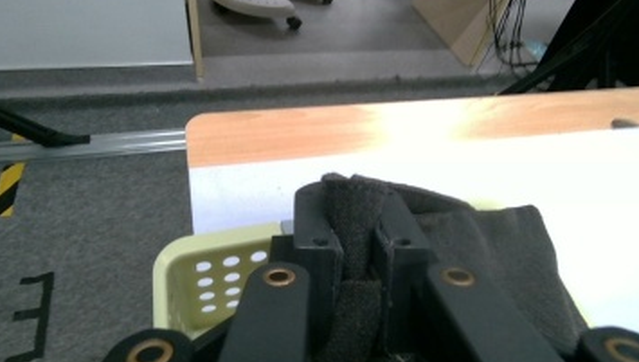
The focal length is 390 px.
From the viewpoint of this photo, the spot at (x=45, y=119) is 1.17 m away.
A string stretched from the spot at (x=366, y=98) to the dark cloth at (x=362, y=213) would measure 1.45 m.
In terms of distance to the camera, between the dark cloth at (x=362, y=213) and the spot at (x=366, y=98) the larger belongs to the spot at (x=366, y=98).
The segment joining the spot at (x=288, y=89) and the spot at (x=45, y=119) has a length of 0.80 m.
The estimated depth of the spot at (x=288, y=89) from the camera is 1.46 m.
